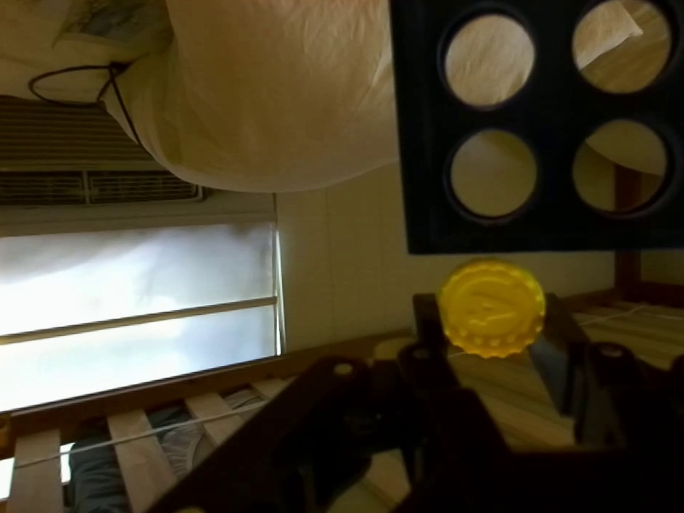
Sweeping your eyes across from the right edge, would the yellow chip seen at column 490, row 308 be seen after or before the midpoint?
before
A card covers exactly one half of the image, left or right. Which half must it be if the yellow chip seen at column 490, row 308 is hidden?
right
